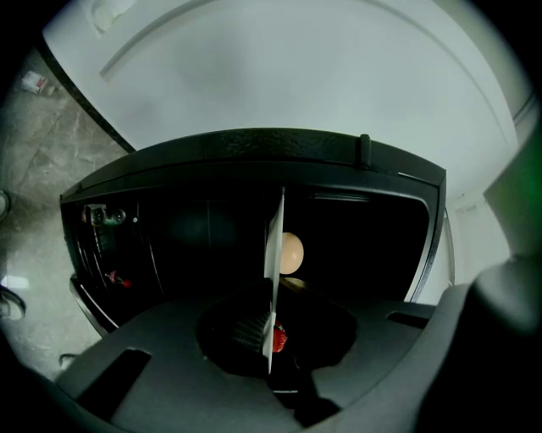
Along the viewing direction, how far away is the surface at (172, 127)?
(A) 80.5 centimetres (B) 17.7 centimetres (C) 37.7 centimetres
(C)
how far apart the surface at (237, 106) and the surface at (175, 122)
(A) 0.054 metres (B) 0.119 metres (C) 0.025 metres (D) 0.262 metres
(D)
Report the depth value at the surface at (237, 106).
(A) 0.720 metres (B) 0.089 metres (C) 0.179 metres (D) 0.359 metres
(D)
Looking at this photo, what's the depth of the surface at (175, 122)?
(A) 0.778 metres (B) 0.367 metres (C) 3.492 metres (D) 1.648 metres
(B)
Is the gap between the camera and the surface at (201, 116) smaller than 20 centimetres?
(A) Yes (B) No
(B)
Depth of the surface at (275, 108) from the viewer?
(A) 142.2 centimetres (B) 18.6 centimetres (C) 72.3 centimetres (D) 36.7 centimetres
(D)
